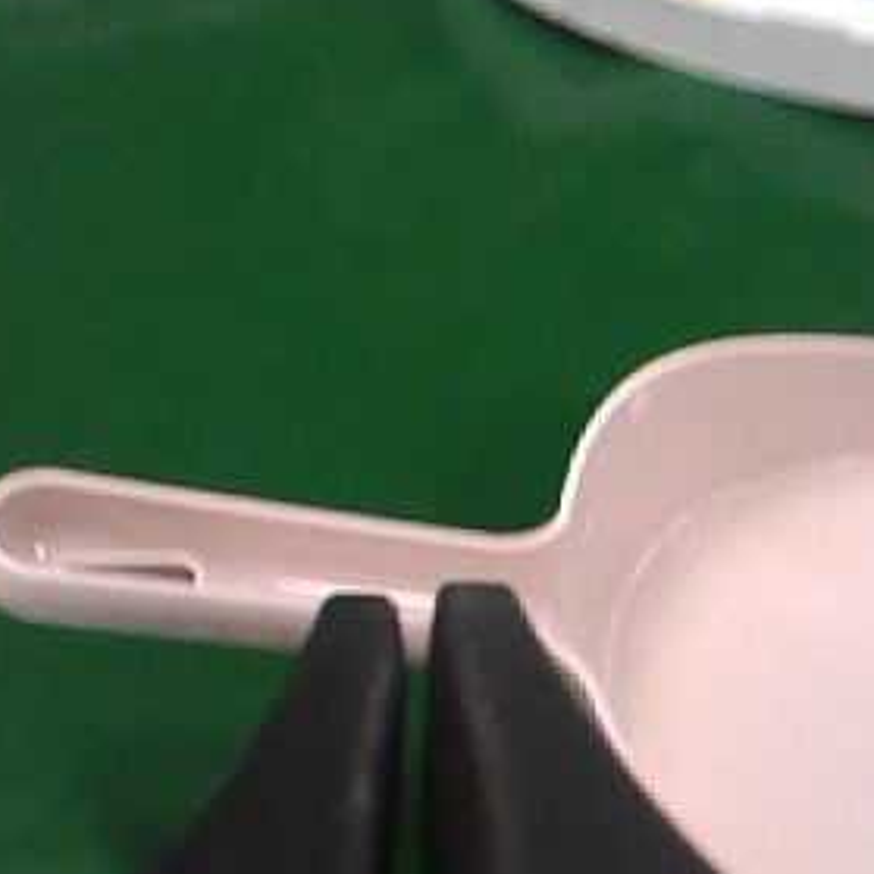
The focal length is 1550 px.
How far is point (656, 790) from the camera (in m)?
0.366
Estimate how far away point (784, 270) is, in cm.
52.9
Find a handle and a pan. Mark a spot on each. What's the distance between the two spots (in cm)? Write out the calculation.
Handle: at (67, 546), depth ≈ 32.1 cm
Pan: at (831, 584), depth ≈ 41.3 cm
Offset in the image plane ≈ 18.4 cm
Depth offset = 41.3 - 32.1 = 9.2 cm
Distance = sqrt(offset in the image plane^2 + depth offset^2) = sqrt(18.4^2 + 9.2^2) = 20.6 cm
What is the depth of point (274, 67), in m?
0.644
